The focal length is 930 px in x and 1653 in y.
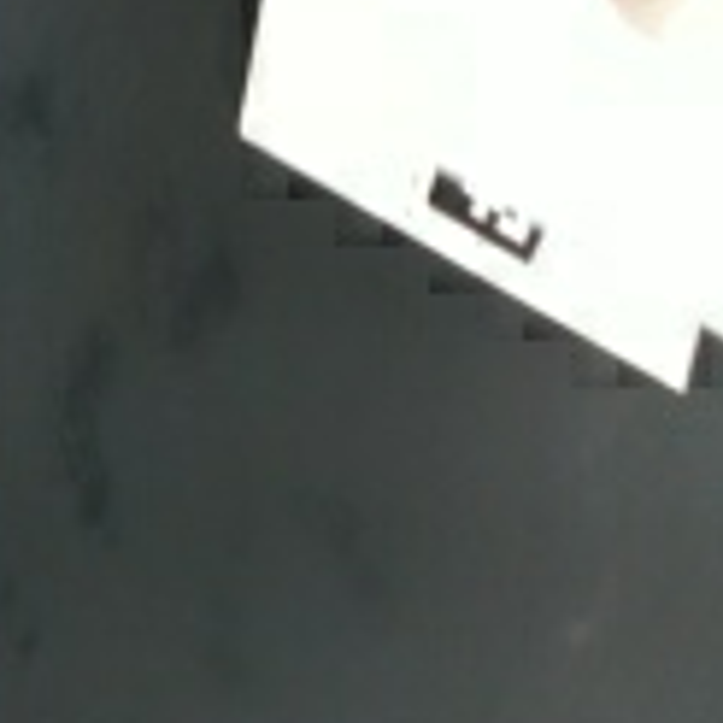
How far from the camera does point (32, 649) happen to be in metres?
0.185

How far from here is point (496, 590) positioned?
0.191m

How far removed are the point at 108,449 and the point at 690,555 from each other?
0.118 metres

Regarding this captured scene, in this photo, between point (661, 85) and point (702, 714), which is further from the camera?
point (702, 714)

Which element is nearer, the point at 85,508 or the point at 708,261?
the point at 708,261

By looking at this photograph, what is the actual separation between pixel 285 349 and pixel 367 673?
0.043m

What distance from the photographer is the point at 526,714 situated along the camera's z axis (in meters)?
0.197

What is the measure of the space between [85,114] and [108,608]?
0.185ft

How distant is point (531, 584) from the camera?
0.192 metres

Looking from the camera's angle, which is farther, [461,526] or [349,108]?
[461,526]

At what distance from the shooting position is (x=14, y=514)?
180 millimetres

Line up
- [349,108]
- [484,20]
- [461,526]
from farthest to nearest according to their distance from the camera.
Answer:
[461,526] → [349,108] → [484,20]

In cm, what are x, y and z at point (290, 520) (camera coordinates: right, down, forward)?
(-1.4, 1.8, 18.5)

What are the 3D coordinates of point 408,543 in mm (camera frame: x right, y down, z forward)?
(9, 21, 188)

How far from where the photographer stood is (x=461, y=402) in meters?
0.184

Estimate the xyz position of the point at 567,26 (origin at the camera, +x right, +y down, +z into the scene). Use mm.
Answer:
(24, -22, 109)

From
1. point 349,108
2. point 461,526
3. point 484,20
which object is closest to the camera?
point 484,20

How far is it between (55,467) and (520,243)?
0.093 metres

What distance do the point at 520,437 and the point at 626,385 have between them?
0.021 metres

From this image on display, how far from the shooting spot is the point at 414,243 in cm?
17.8

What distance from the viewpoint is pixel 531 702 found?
196 mm

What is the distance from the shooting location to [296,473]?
0.603 ft

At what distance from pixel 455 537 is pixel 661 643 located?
0.045 m
